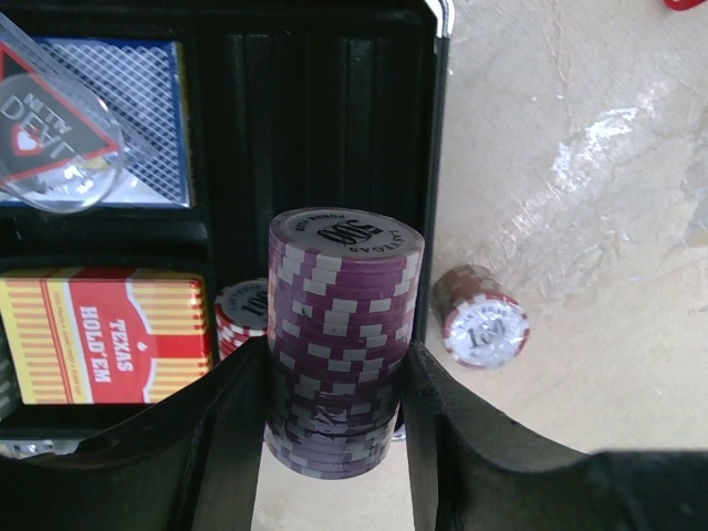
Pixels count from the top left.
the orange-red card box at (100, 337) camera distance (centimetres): 22.0
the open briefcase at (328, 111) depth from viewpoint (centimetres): 20.4
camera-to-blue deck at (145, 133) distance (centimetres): 18.8
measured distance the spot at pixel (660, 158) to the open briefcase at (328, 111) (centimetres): 16.4
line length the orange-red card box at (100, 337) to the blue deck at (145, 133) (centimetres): 9.8
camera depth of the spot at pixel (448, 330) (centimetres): 21.7
